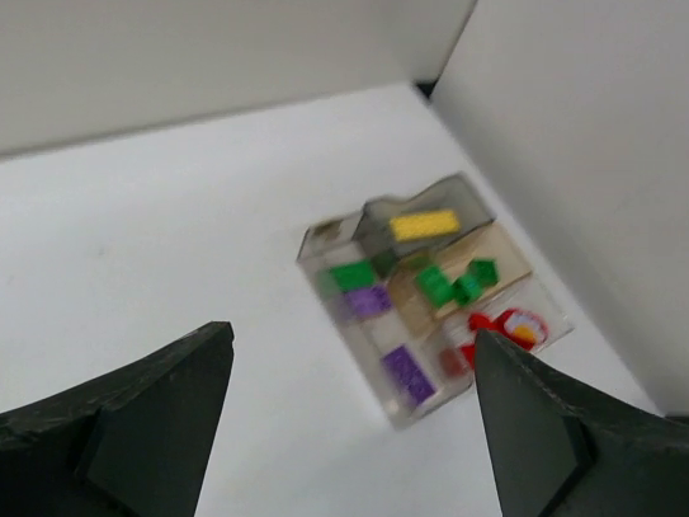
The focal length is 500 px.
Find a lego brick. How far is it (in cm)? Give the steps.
Position in the image: (400, 365)
Edges: (391, 352), (425, 399)
Apparent span = √((425 - 391)² + (399 - 352)²) = 58 px
True span ≈ 6.1 cm
Distance = focal length × true span / apparent span = 500 × 6.1 / 58 = 52.6 cm
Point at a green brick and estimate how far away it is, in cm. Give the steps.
Position in the image: (434, 283)
Edges: (423, 269), (446, 301)
Apparent span = √((446 - 423)² + (301 - 269)²) = 39 px
True span ≈ 4.8 cm
Distance = focal length × true span / apparent span = 500 × 4.8 / 39 = 61.5 cm
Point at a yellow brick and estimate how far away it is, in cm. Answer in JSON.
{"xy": [425, 225], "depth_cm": 65.9}
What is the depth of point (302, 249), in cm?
57.3
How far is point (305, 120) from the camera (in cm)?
70.1
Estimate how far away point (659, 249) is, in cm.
61.8
